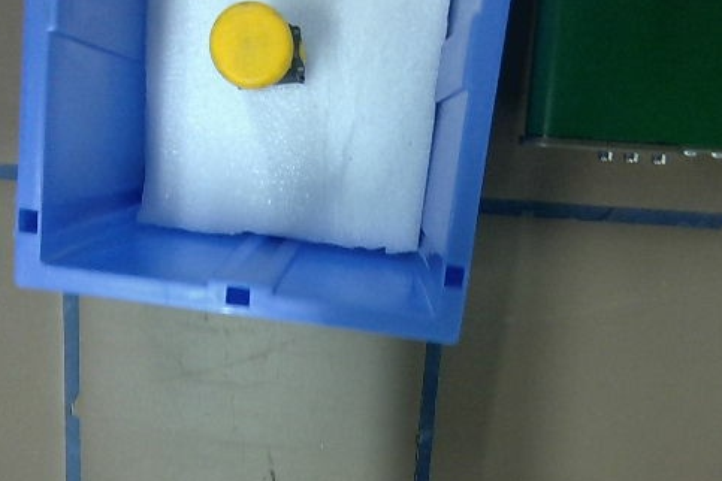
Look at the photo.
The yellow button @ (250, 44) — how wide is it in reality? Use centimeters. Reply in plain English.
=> For the yellow button @ (250, 44), the width is 3.9 centimeters.
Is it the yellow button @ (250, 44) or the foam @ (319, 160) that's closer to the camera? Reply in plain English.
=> From the camera's viewpoint, the closer of the yellow button @ (250, 44) and the foam @ (319, 160) is the yellow button.
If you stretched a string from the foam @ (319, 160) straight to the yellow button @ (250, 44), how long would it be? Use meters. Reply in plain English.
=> Measured point to point, the foam @ (319, 160) and the yellow button @ (250, 44) are 0.098 meters apart.
